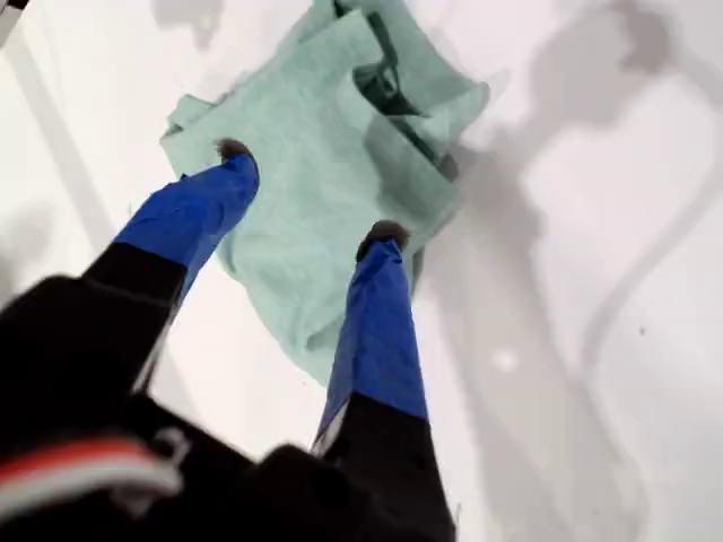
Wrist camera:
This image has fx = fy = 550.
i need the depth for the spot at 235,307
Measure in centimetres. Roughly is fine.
About 37 centimetres.
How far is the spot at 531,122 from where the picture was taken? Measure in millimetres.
Somewhere near 241 millimetres.
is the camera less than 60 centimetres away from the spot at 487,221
yes
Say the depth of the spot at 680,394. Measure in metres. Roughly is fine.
The camera is 0.23 metres from the spot at 680,394.
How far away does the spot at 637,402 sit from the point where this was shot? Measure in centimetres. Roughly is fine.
Around 23 centimetres.
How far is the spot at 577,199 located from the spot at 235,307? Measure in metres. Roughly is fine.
Close to 0.23 metres.
